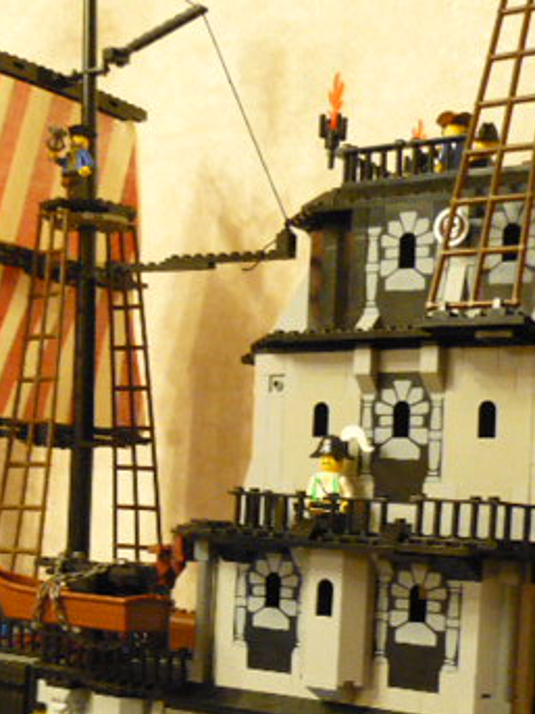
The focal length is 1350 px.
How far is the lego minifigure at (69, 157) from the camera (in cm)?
76.4
